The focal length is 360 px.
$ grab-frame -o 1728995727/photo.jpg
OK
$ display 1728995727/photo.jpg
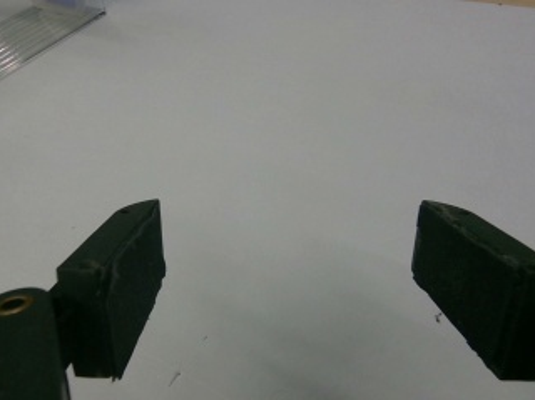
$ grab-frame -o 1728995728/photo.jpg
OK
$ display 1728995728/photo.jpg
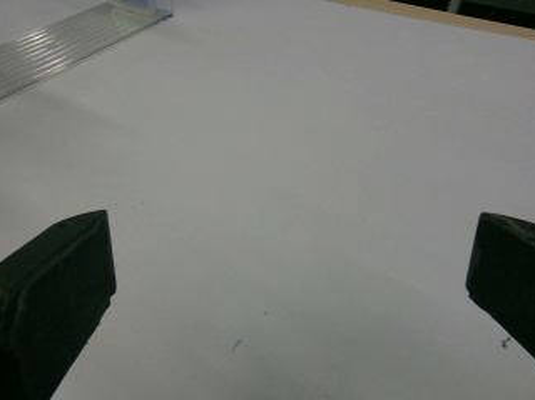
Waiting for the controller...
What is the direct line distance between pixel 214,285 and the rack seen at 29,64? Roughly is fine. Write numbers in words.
Twenty-nine centimetres.
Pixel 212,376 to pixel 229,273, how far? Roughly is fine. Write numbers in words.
Five centimetres.
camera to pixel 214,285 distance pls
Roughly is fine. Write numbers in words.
Eighteen centimetres.
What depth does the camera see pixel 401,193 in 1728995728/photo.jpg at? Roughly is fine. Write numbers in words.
Twenty-two centimetres.
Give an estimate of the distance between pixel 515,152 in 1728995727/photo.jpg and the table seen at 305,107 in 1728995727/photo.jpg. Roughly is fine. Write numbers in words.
Thirteen centimetres.
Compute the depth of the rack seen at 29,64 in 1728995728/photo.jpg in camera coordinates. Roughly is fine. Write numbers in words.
Thirty-two centimetres.
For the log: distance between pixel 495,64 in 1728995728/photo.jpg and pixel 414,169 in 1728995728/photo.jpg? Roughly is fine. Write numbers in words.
Seventeen centimetres.
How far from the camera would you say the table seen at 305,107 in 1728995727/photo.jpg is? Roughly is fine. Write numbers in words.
Twenty-five centimetres.
